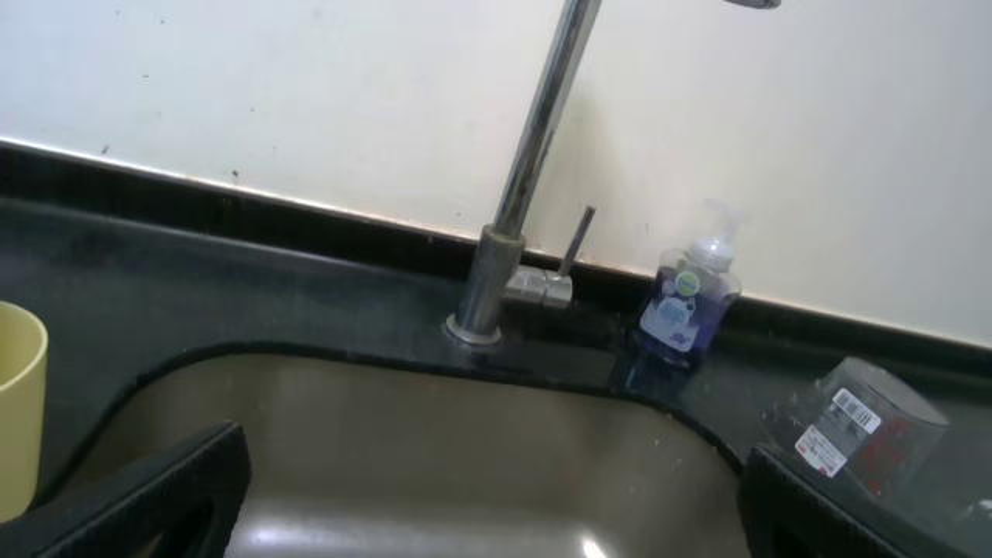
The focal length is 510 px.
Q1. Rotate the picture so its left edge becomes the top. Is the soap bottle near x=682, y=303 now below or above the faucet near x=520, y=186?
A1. below

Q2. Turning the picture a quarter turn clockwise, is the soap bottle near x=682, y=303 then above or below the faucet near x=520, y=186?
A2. below

